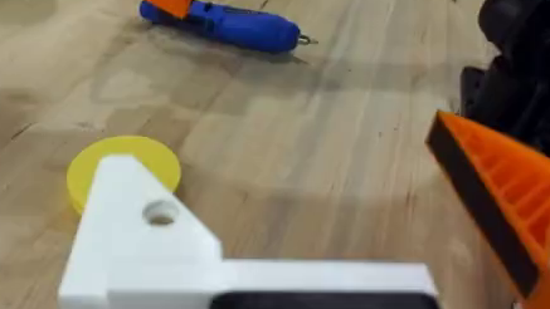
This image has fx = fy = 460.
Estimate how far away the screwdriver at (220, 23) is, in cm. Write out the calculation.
Physical size ≈ 23.2 cm
Endpoints: (140, 9), (316, 41)
Size in pixels = √((316 − 140)² + (41 − 9)²) = 179 px
Depth = focal length × physical size ÷ size in pixels = 460 × 23.2 ÷ 179 = 59.6 cm
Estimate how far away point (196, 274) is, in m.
0.10
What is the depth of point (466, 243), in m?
0.36
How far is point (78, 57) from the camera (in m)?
0.53
